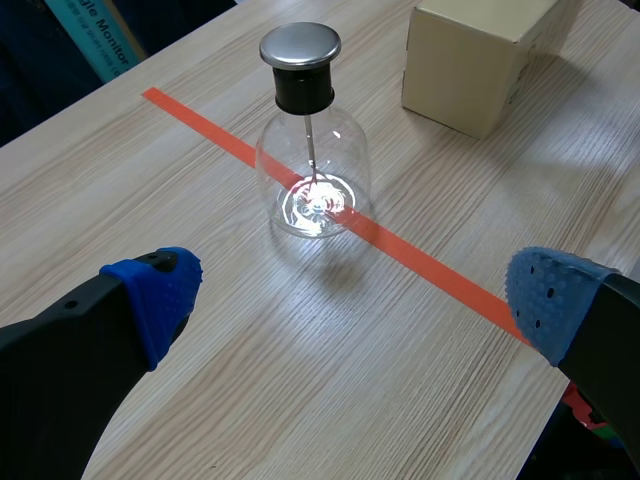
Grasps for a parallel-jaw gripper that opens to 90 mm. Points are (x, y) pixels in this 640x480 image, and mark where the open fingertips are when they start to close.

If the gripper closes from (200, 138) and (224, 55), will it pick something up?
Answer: No

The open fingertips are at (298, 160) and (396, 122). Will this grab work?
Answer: No

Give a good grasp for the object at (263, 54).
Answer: [[264, 108], [356, 81]]

